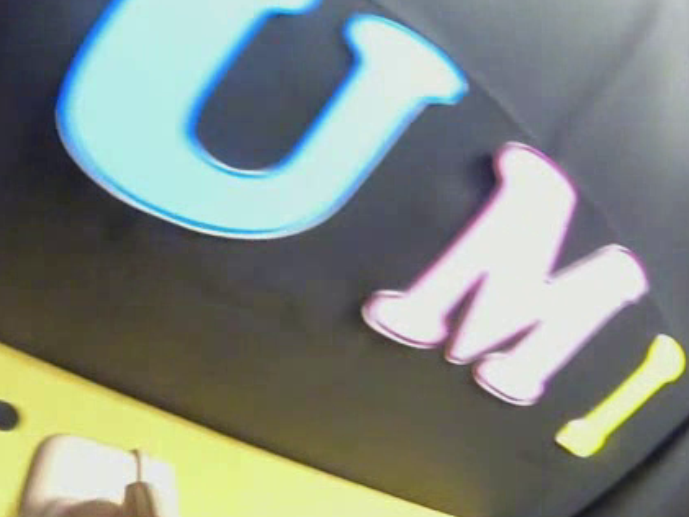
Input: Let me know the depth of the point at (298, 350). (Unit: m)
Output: Estimated at 0.644 m.
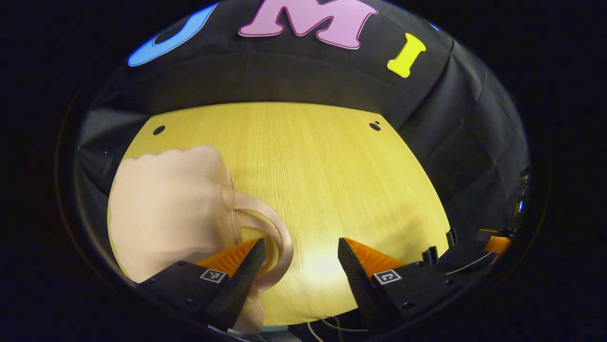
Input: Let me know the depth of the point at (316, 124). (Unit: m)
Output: Estimated at 0.474 m.
